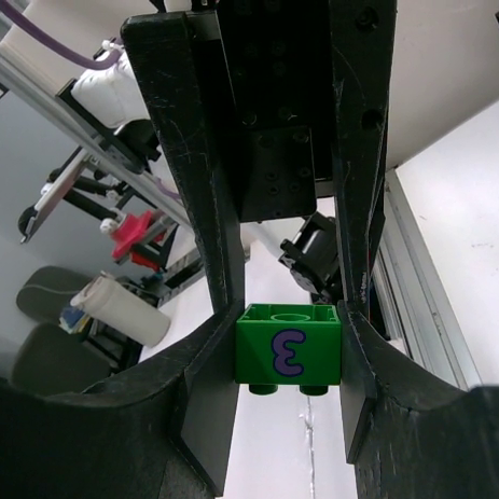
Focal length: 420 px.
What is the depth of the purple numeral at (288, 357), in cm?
12.8
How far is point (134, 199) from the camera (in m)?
1.65
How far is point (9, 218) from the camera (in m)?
2.46
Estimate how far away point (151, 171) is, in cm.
52.1
